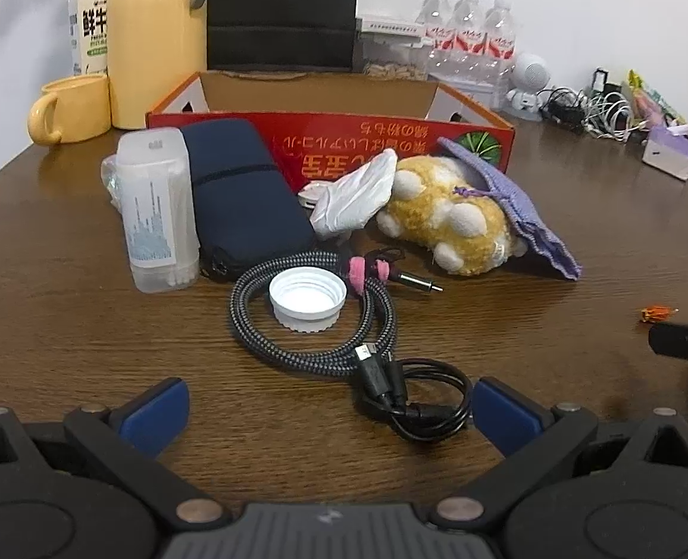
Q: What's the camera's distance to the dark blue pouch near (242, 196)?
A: 11.0 inches
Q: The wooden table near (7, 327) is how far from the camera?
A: 8.3 inches
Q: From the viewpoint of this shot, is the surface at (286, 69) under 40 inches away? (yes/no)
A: yes
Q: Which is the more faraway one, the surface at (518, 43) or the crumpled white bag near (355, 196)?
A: the surface at (518, 43)
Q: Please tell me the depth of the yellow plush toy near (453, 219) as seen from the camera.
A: 10.5 inches
